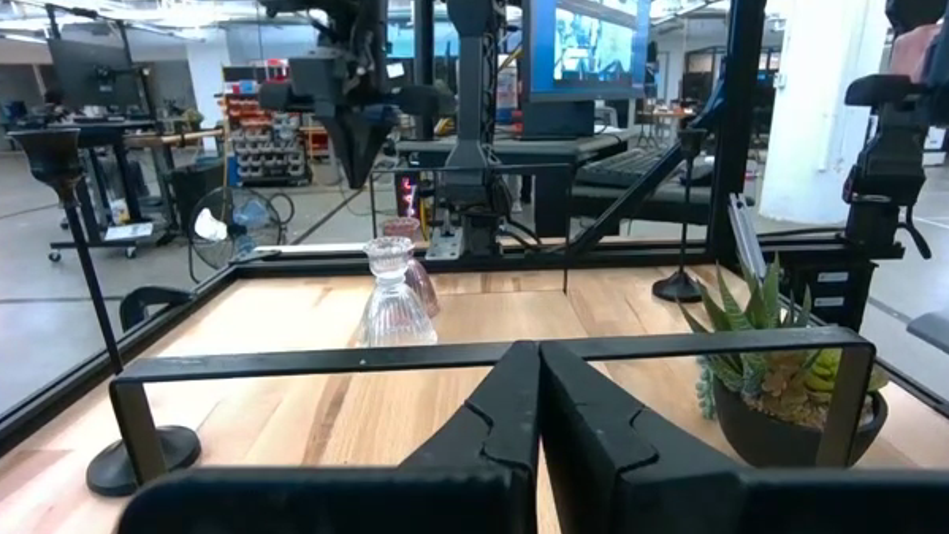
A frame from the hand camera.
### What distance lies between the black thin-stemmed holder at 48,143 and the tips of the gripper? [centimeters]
Roughly 33.1 cm.

